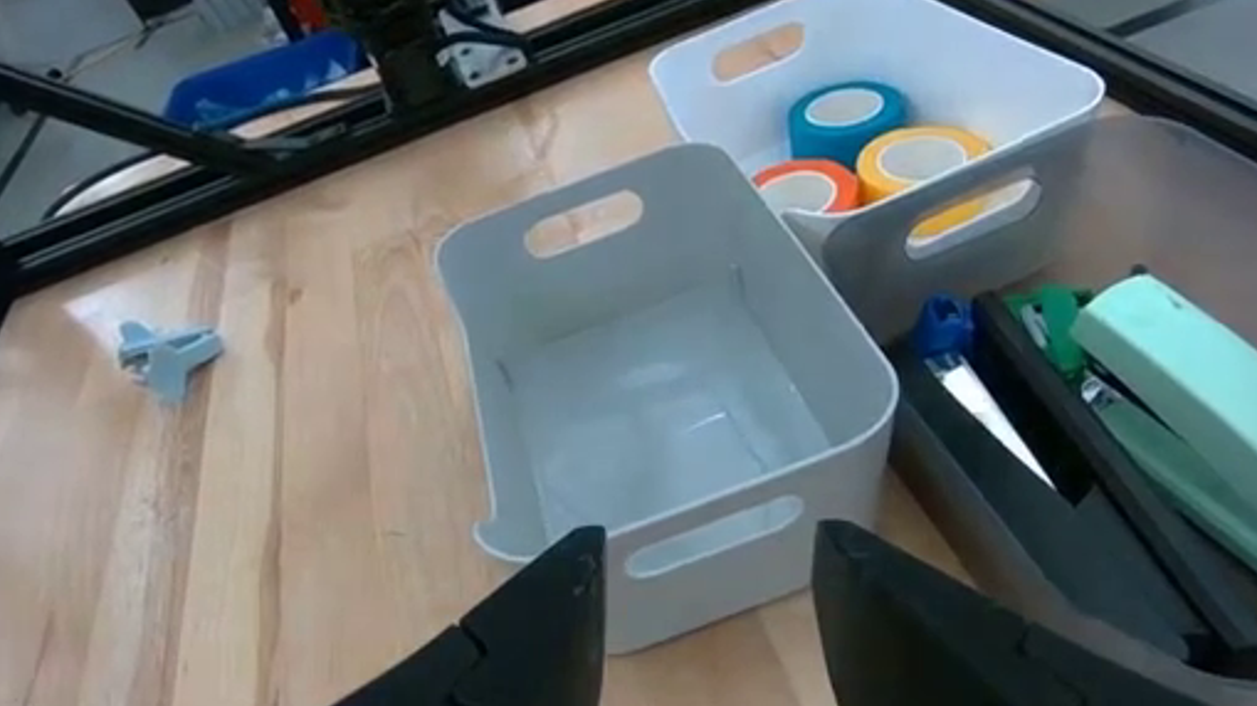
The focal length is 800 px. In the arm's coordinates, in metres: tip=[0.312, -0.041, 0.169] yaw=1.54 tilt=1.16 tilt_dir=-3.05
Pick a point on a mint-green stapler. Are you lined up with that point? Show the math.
Mint-green stapler: at (1233, 438)
Where the gripper would land if it went straight down: below the picture
Error right in the picture ≈ 0.142 m
Error up in the picture ≈ 0.101 m
Picture right, in the arm's axes = (cos(yaw), sin(yaw)) = (cos(1.54), sin(1.54)) = (0.031, 1.000)
Picture up, in the arm's axes = (-sin(yaw), cos(yaw)) = (-1.000, 0.031)
Move = error right * picture right + error up * picture up = 0.142 * (0.031, 1.000) + 0.101 * (-1.000, 0.031) = (-0.097, 0.145) m
New position = tip + move = (0.312, -0.041) + (-0.097, 0.145) = (0.215, 0.104) m
Distance to move = sqrt((-0.097)^2 + 0.145^2) = 0.174 m
Lined up (within 0.02 m)? 0.174 >= 0.02, so no
